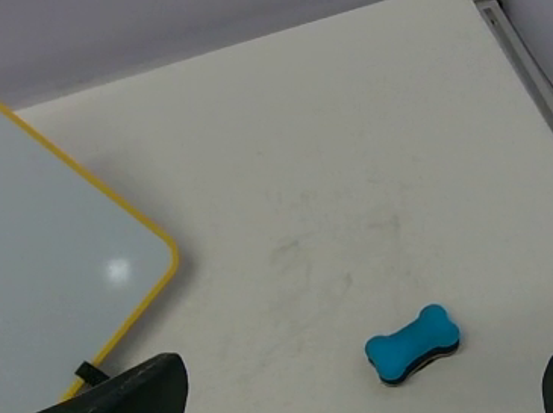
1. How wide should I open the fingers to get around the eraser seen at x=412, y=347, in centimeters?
My estimate is 3.2 centimeters.
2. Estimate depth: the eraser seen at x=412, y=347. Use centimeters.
Maybe 45.5 centimeters.
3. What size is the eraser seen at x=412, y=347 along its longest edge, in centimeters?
I make the eraser seen at x=412, y=347 about 7.1 centimeters.
